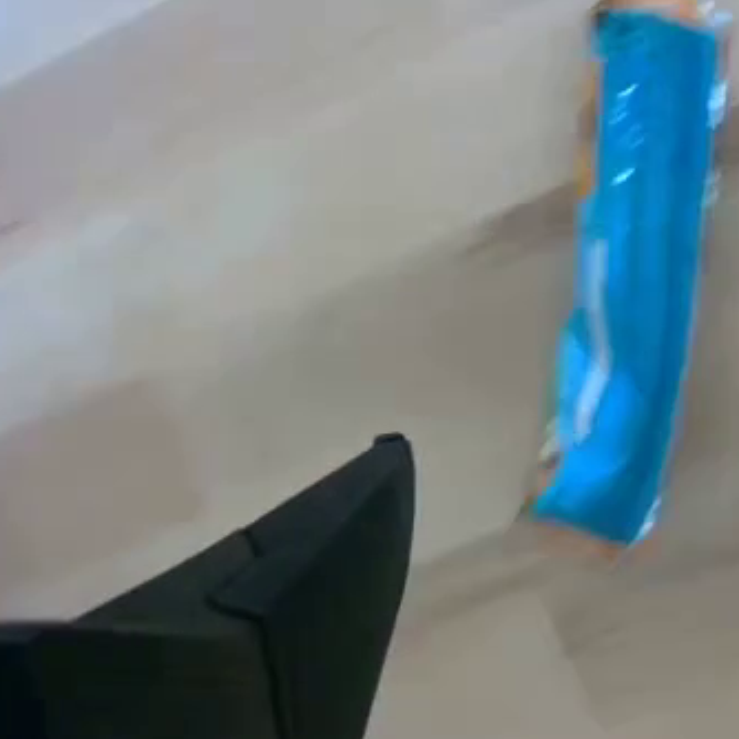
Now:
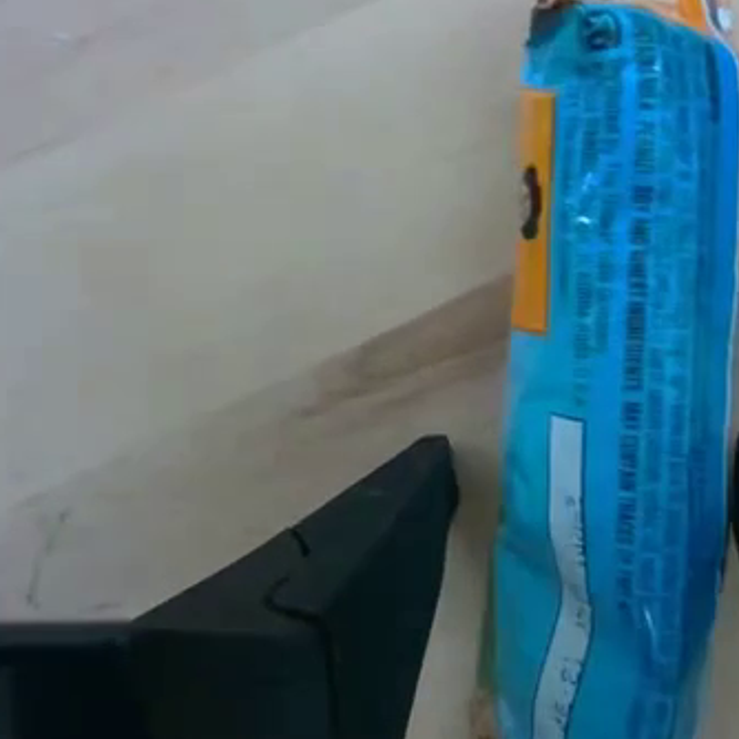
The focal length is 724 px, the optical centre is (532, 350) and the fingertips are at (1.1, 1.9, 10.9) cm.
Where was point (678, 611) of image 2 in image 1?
[660, 359]
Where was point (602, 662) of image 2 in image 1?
[615, 387]
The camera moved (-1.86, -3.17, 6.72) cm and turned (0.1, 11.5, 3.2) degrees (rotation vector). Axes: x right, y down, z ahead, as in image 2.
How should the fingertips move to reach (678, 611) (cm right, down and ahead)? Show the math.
Same point in image 1: (660, 359)
Lens distortion: small
Without the rotation = (660, 359) rotated by (-0.1, -11.5, -3.2) degrees = (514, 357)
Disparity in y = 357 - 611 = -254 px
Pixels from centre = 357 - 350 = 7 px
Depth = (focal length * move down - pixels from centre * move ahead) / disparity = (724 * (-3.17) - 7 * 6.72) / (-254) = (-2295.08 - 47.04) / (-254) = -2342.12 / (-254) = 9.2 cm
Right of the camera = (x - centre x) * depth / focal length = (678 - 532) * 9.2 / 724 = 1.9 cm
Down from the camera = (y - centre y) * depth / focal length = (611 - 350) * 9.2 / 724 = 3.3 cm
Offset = (right, down, depth) - fingertips = (1.9, 3.3, 9.2) - (1.1, 1.9, 10.9) = (0.8, 1.4, -1.7) cm
Would closing now pinch that exact spot? yes
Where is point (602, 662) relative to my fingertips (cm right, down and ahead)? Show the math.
Same point in image 1: (615, 387)
Lens distortion: small
Without the rotation = (615, 387) rotated by (-0.1, -11.5, -3.2) degrees = (471, 388)
Disparity in y = 388 - 662 = -274 px
Pixels from centre = 388 - 350 = 38 px
Depth = (focal length * move down - pixels from centre * move ahead) / disparity = (724 * (-3.17) - 38 * 6.72) / (-274) = (-2295.08 - 255.36) / (-274) = -2550.44 / (-274) = 9.3 cm
Right of the camera = (x - centre x) * depth / focal length = (602 - 532) * 9.3 / 724 = 0.9 cm
Down from the camera = (y - centre y) * depth / focal length = (662 - 350) * 9.3 / 724 = 4.0 cm
Offset = (right, down, depth) - fingertips = (0.9, 4.0, 9.3) - (1.1, 1.9, 10.9) = (-0.2, 2.1, -1.6) cm
Would closing now pinch that exact spot? maybe
